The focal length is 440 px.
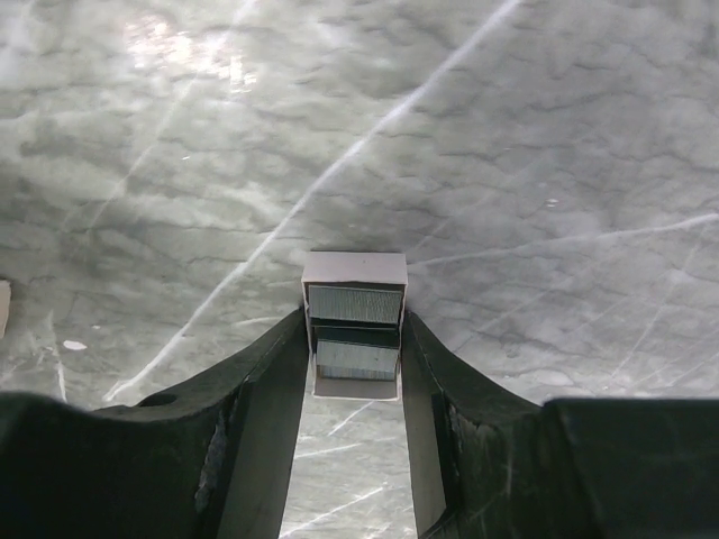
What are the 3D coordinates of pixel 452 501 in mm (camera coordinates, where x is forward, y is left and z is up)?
(63, -12, -34)

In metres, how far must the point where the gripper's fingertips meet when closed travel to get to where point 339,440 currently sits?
0.073

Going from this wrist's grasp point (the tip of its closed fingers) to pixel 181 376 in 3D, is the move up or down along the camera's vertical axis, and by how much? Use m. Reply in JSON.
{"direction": "down", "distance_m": 0.024}

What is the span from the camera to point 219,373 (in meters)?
0.092

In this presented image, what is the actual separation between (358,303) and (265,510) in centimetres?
5.7

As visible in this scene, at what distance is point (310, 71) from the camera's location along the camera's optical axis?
10.3 centimetres

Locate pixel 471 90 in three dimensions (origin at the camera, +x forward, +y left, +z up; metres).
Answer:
(0.105, -0.025, 0.042)

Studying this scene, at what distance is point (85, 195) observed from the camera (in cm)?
12.5

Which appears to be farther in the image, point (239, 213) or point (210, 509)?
point (239, 213)

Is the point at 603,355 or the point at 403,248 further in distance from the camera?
the point at 603,355

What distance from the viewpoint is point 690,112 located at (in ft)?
0.349

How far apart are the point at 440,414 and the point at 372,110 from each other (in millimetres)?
74

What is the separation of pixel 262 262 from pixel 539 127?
0.087 m

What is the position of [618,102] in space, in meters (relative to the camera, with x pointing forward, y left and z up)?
(0.106, -0.060, 0.040)

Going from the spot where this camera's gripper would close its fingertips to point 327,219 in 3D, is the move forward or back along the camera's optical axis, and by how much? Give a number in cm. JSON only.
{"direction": "back", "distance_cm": 2.2}

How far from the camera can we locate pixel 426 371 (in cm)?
9.4

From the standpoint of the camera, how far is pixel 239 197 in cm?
12.4

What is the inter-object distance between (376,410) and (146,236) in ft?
0.356

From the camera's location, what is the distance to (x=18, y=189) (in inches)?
4.88

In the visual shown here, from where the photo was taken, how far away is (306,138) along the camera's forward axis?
0.113 meters

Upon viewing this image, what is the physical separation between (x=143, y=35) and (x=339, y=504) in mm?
222

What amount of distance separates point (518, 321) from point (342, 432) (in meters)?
0.091

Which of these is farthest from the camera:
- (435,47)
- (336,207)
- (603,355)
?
(603,355)

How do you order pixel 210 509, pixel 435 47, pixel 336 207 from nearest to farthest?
pixel 210 509 → pixel 435 47 → pixel 336 207

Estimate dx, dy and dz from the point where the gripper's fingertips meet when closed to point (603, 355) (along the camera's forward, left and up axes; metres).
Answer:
(0.008, -0.090, -0.013)

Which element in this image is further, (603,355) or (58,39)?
(603,355)

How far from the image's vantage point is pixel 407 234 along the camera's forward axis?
0.129m
